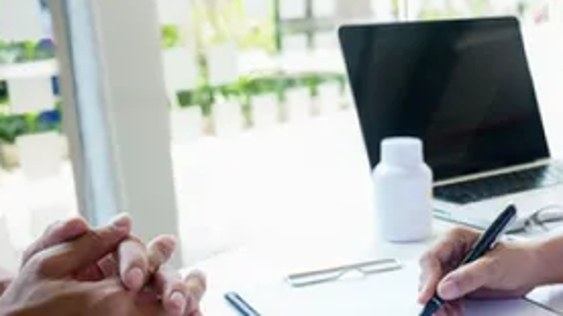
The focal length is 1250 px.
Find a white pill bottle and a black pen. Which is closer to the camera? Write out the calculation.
White pill bottle: pixel (402, 190), depth ≈ 118.2 cm
Black pen: pixel (470, 257), depth ≈ 101.8 cm
Compare the depths: 101.8 < 118.2
Answer: black pen
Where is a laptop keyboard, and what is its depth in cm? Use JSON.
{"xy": [513, 182], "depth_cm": 138.5}
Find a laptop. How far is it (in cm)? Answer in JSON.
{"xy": [474, 119], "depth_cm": 142.2}
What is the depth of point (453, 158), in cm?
140.9
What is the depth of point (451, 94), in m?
1.398
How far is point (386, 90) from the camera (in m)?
1.350
